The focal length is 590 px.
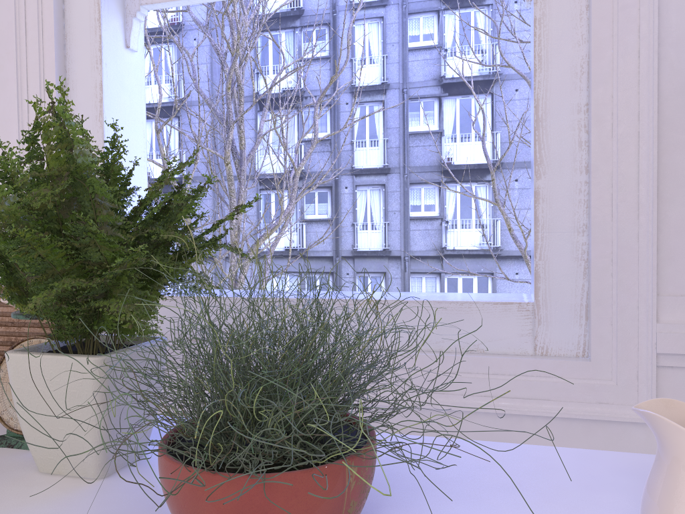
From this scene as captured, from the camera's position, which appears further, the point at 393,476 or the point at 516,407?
the point at 516,407

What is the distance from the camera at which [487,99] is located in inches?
174

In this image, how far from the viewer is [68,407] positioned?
0.78 metres

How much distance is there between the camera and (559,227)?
1192 millimetres

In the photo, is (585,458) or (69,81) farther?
(69,81)

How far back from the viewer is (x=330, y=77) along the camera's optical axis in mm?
4736

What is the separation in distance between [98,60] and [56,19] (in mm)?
144

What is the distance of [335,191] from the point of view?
15.6 ft

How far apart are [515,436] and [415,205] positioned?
348 cm

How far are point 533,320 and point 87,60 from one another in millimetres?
1231

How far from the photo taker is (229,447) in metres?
0.60

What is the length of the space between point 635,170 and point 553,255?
219mm

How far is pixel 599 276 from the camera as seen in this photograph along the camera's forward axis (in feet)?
3.75

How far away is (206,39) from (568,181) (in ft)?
14.7

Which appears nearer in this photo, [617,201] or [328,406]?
[328,406]

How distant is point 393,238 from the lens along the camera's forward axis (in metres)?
4.64

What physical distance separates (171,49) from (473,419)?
477 centimetres

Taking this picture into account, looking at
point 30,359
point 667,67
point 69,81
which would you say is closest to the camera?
point 30,359

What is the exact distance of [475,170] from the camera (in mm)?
4452

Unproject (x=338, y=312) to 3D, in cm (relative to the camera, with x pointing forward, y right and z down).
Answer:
(133, -1, 12)

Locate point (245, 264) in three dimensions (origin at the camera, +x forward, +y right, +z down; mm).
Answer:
(3242, -528, 38)

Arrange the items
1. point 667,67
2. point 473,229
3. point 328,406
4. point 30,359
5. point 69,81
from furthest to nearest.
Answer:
point 473,229 → point 69,81 → point 667,67 → point 30,359 → point 328,406

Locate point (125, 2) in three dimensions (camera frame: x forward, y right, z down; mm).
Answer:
(1558, -570, -669)
